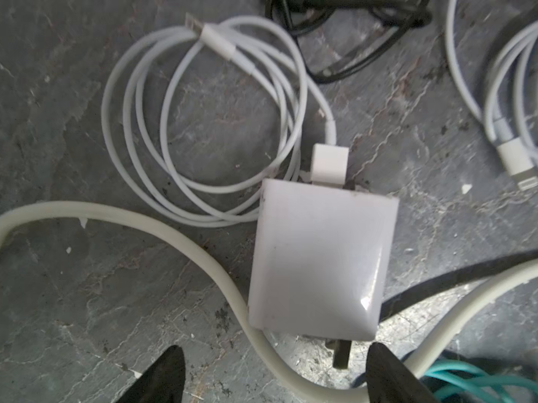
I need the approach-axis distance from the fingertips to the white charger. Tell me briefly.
Approximately 0.015 m.

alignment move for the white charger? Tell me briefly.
Jog 0.017 m to the right and 0.045 m up.

